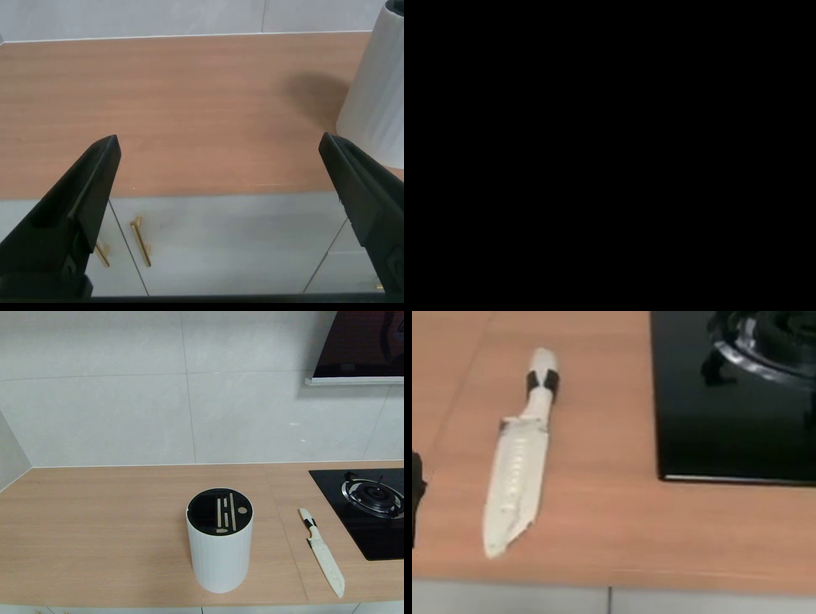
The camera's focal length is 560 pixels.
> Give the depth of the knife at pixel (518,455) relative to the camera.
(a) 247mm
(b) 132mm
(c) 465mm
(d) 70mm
c
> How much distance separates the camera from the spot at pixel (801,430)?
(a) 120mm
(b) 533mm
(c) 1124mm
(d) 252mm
b
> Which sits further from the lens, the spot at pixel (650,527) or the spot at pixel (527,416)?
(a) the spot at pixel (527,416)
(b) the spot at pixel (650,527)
a
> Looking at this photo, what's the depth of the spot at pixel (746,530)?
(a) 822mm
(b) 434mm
b
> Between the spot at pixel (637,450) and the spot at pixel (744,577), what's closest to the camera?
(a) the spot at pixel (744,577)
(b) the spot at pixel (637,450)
a
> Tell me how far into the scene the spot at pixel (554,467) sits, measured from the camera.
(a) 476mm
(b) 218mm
a
